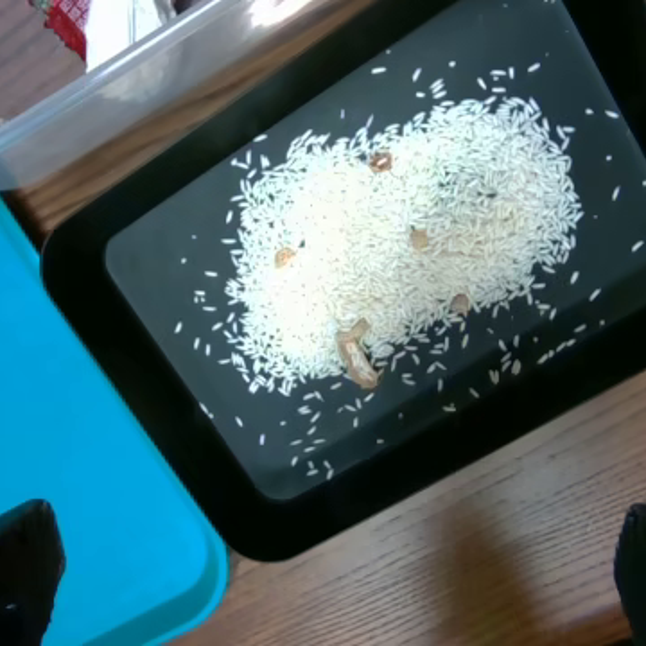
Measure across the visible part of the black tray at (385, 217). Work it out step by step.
Physical size ≈ 19.6 cm
Opposite edges: (299, 57), (506, 441)
Size in the image = √((506 - 299)² + (441 - 57)²) = 436 px
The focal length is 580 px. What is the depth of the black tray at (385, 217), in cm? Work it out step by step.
Distance = focal length · physical size / size in the image = 580 · 19.6 / 436 = 26.1 cm
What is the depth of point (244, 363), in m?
0.30
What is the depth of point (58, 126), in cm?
20.8
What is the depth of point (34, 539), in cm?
8.8
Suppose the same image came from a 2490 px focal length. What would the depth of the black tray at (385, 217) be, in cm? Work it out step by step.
Distance = focal length · physical size / size in the image = 2490 · 19.6 / 436 = 111.9 cm
